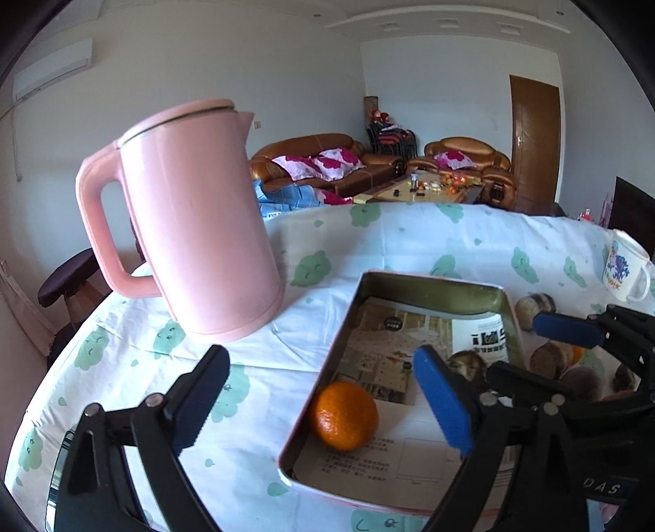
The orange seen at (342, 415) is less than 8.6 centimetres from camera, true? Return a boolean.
False
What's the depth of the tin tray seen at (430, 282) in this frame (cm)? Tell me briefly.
22.8 centimetres.
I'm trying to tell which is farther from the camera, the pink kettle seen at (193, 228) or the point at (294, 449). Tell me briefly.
That's the pink kettle seen at (193, 228).
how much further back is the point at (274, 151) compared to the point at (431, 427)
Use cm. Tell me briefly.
by 227.4 centimetres
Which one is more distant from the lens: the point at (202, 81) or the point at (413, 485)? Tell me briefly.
That would be the point at (202, 81).
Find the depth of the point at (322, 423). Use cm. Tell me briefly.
Close to 12.8 centimetres.
